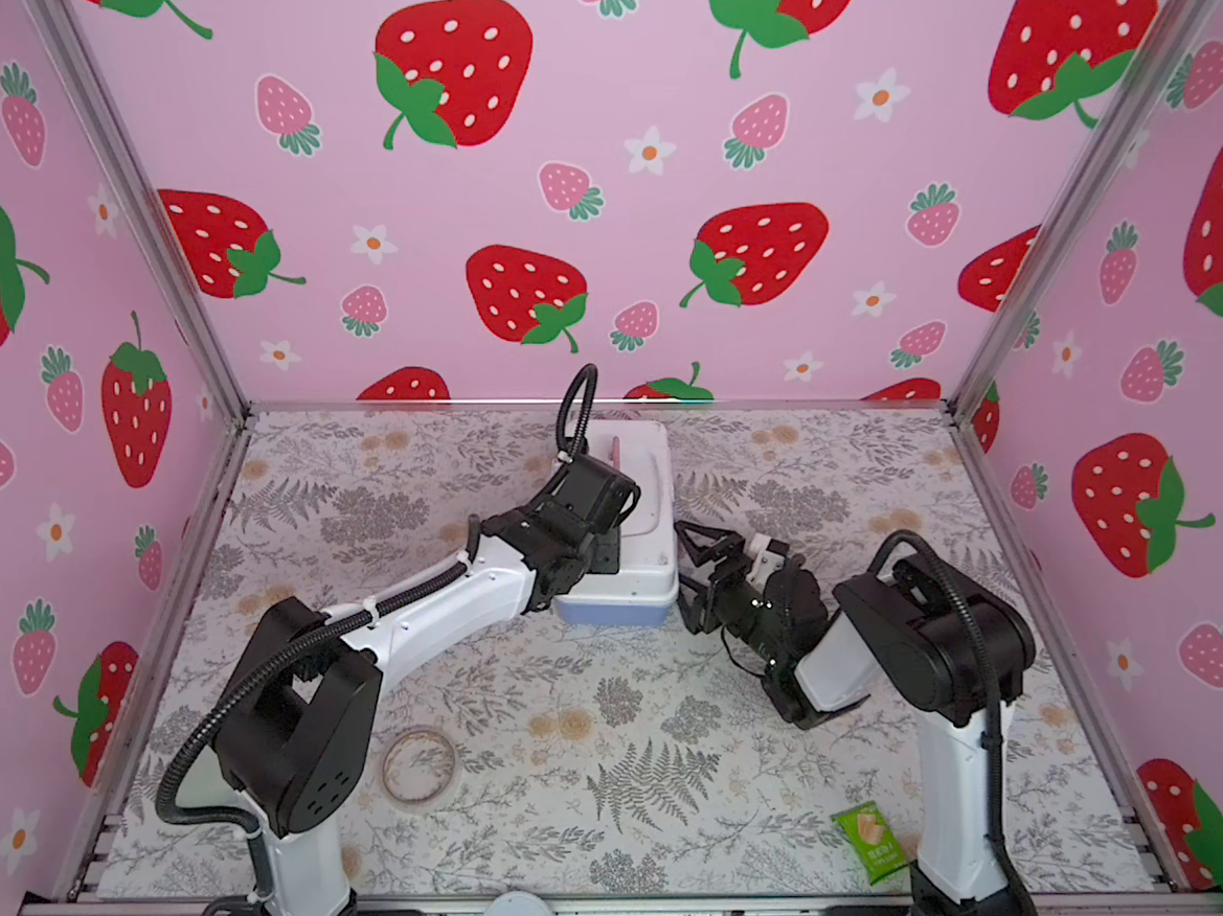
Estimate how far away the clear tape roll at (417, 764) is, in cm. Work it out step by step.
Physical size ≈ 8.3 cm
Opposite edges: (417, 725), (417, 802)
Size in pixels = 802 − 725 = 77 px
Focal length ≈ 760 px
Depth = focal length × physical size / size in pixels = 760 × 8.3 / 77 = 81.9 cm
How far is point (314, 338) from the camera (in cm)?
118.1
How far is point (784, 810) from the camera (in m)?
0.85
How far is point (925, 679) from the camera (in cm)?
57.0
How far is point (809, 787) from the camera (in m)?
0.86
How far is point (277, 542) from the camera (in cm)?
107.6
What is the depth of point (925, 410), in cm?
124.6
